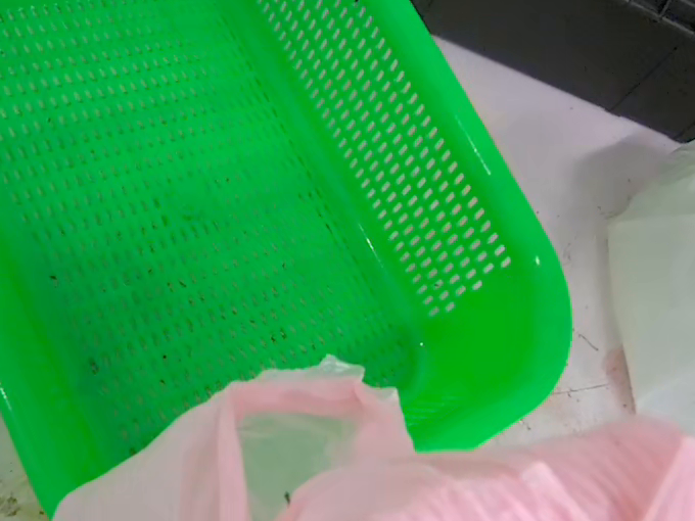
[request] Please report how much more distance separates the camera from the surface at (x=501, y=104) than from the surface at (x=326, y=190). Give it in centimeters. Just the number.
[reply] 10.7
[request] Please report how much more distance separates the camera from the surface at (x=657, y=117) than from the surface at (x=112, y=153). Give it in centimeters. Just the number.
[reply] 20.0
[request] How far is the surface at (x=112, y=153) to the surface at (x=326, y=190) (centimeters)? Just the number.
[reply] 12.8
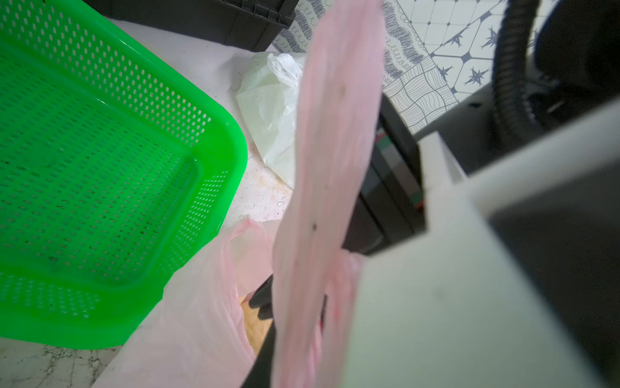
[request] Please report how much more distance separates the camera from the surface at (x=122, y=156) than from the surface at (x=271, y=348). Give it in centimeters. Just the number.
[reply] 22.2
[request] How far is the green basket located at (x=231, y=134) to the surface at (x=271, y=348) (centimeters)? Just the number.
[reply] 28.2
